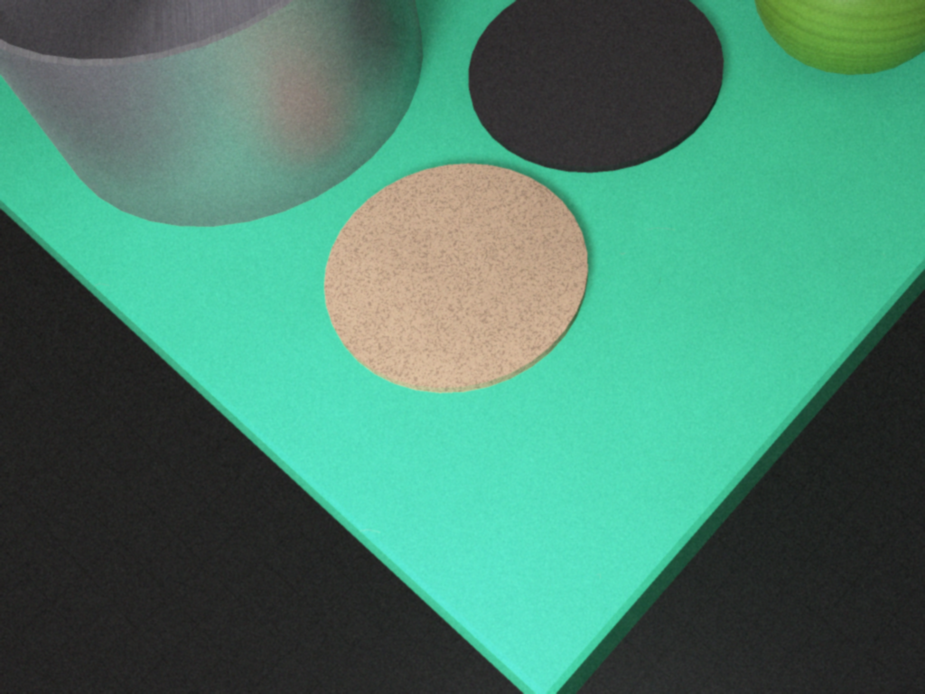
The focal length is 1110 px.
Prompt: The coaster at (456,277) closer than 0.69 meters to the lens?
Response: yes

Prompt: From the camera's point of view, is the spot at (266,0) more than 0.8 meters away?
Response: no

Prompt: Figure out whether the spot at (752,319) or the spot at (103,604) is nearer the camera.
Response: the spot at (752,319)

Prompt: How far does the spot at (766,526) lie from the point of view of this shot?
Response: roughly 1.189 meters

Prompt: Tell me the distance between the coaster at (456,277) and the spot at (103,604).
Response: roughly 0.980 meters

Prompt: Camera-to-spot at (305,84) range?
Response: roughly 0.399 meters

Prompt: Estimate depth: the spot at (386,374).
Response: roughly 0.399 meters

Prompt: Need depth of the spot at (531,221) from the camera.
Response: roughly 0.423 meters

